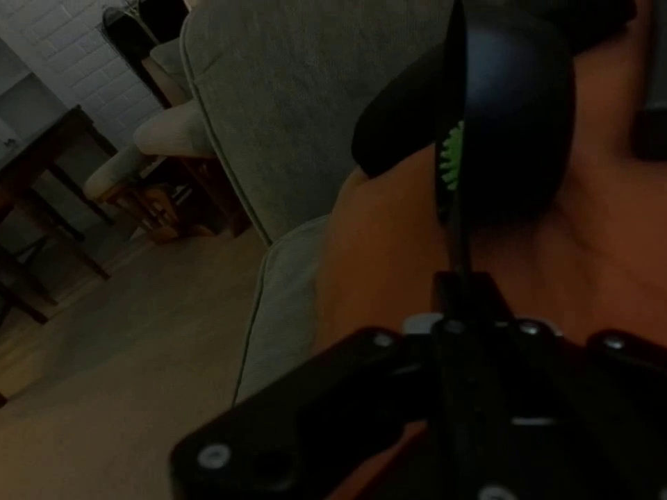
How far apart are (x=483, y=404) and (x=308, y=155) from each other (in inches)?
20.01

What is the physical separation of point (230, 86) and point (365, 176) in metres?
0.333

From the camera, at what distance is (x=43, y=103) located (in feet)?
8.675

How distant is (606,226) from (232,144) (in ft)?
1.613

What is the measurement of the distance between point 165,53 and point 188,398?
3.677 ft

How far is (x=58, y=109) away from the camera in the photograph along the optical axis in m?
2.658

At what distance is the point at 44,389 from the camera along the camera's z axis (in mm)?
1680

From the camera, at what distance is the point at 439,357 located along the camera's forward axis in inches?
4.23

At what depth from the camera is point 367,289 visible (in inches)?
8.54

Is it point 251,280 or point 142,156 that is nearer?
point 251,280

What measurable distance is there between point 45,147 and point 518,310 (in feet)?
8.194

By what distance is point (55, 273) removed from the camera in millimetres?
2521

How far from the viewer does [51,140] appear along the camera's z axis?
90.33 inches

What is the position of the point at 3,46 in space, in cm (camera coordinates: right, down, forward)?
(-152.2, -94.3, 247.8)

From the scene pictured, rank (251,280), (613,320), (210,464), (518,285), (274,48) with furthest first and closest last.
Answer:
(251,280)
(274,48)
(518,285)
(613,320)
(210,464)

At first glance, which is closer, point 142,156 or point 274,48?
point 274,48

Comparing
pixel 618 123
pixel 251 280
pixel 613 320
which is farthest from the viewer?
pixel 251 280

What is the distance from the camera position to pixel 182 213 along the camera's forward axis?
6.446ft

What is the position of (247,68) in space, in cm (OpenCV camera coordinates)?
(-9.2, -19.7, 56.1)

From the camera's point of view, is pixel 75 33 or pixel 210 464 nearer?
pixel 210 464

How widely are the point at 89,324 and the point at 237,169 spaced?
1.522 m

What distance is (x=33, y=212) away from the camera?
207.5cm

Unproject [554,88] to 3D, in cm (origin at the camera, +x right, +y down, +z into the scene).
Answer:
(6.7, -4.9, 15.1)
